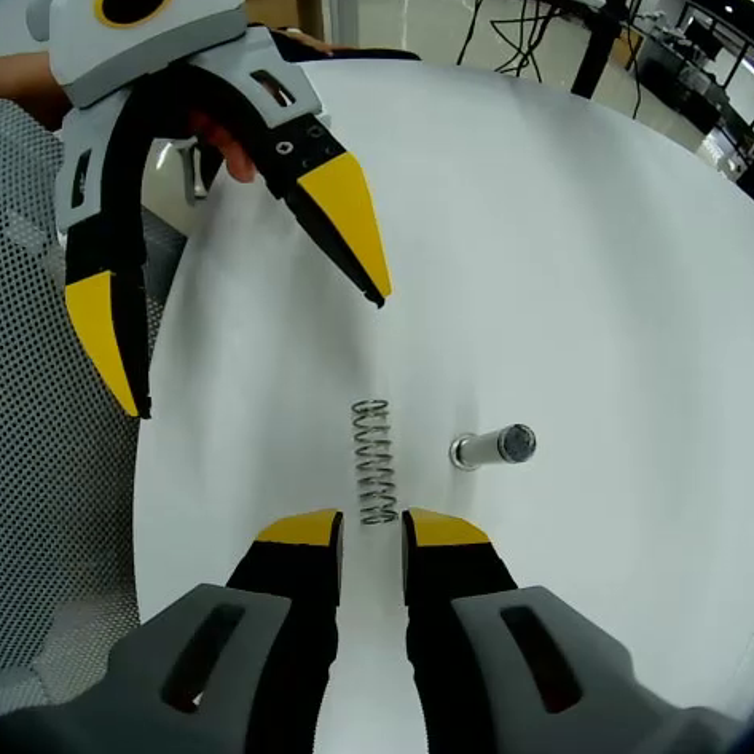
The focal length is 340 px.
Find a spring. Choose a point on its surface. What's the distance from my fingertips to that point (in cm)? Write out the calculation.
Where the fingertips would meet: at (369, 522), depth: about 12.5 cm
Spring: at (370, 415), depth: about 14.5 cm
Ahead = object depth - fingertip depth = 14.5 - 12.5 = 2.0 cm
Right of the fingertips: about 0.1 cm
Down from the fingertips: about -4.1 cm
Distance = sqrt(ahead^2 + right^2 + down^2) = sqrt(2.0^2 + 0.1^2 + (-4.1)^2) = 4.6 cm
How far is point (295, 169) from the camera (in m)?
0.086
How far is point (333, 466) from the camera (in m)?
0.139
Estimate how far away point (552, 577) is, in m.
0.115
